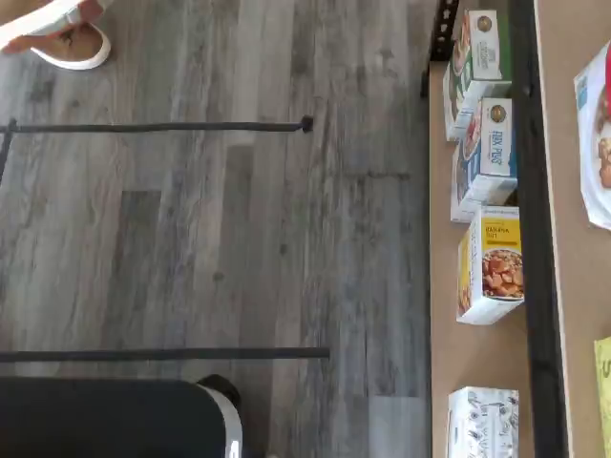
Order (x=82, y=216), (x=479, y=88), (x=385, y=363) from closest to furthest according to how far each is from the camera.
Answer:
(x=479, y=88)
(x=385, y=363)
(x=82, y=216)

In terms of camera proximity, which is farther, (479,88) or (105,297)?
(105,297)

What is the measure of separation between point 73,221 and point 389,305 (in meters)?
0.635

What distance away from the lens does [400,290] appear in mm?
1040

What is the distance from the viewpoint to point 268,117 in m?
1.162

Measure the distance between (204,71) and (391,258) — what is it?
0.557 meters

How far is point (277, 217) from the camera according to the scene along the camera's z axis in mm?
1100

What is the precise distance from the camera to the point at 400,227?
1.073 metres

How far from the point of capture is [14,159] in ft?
3.891

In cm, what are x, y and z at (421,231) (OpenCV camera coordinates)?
(20.0, -1.5, 106.8)

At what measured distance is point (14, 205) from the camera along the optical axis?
1.159 meters

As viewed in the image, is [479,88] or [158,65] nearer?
[479,88]

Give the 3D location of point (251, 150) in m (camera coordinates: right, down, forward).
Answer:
(-0.124, -0.178, 1.145)

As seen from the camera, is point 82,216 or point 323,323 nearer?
point 323,323

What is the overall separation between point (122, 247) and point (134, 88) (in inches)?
13.59

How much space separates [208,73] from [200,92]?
4.5cm

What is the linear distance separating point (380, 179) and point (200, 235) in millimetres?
363

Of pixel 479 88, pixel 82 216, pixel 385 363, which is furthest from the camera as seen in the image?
pixel 82 216

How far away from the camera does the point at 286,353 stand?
102.9cm

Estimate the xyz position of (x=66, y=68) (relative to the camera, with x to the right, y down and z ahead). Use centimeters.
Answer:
(-52.8, -36.6, 123.9)

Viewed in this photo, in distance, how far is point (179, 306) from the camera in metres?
1.071

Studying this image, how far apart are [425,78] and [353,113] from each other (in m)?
0.151

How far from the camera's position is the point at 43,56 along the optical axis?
48.35 inches
